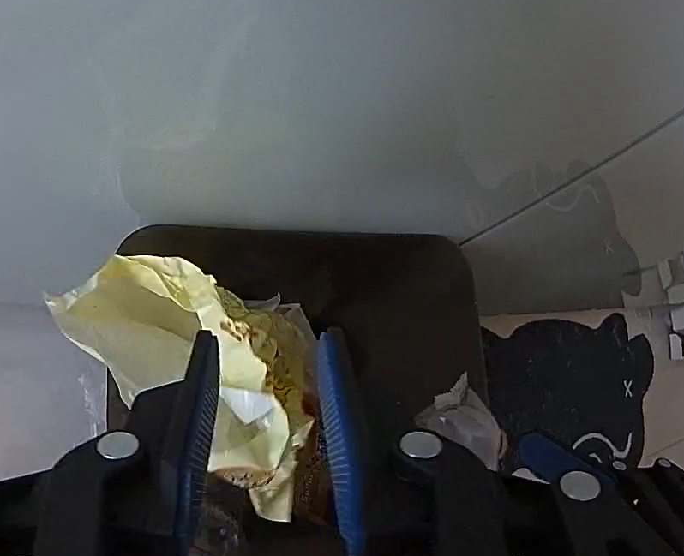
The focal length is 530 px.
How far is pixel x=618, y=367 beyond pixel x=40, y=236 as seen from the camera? Roughly 590 millimetres.
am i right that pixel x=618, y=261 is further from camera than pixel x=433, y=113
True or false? true
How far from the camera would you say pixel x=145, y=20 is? Maybe 112 millimetres.
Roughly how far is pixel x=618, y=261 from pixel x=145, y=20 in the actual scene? Somewhere around 443 millimetres.
